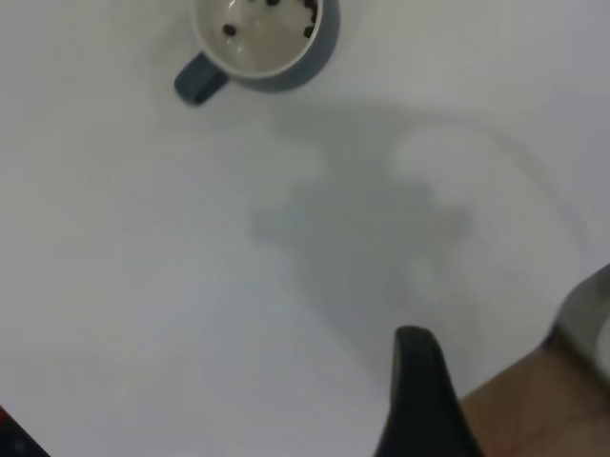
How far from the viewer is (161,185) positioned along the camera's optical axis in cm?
47.7

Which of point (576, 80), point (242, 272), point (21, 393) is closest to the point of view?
point (576, 80)

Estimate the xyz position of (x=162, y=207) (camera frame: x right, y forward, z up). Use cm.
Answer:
(-12.2, 48.1, 2.3)

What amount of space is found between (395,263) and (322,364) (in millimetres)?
107

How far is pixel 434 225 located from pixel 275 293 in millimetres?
141

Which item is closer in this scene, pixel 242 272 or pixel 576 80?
pixel 576 80

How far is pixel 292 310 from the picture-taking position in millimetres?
488

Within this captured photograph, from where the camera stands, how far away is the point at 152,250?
489mm

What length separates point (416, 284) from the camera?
0.473m

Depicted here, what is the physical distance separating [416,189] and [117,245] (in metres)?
0.251

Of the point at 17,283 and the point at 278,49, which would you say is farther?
the point at 17,283

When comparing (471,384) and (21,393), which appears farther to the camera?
(21,393)

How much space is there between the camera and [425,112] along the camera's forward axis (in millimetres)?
447

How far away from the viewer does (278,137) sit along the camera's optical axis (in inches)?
18.14

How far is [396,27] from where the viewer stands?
43.8 cm

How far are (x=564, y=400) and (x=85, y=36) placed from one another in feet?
1.576

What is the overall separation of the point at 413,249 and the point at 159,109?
23.1 cm

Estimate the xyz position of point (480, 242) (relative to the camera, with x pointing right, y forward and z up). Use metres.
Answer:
(0.133, 0.461, -0.005)

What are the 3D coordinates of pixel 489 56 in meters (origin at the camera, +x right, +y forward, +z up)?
(0.131, 0.435, 0.133)

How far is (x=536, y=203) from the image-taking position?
0.452 m

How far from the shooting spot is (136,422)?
1.715 feet

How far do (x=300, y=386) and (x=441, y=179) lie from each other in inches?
8.28

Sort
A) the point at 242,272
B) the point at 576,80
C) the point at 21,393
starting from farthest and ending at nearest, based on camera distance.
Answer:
1. the point at 21,393
2. the point at 242,272
3. the point at 576,80
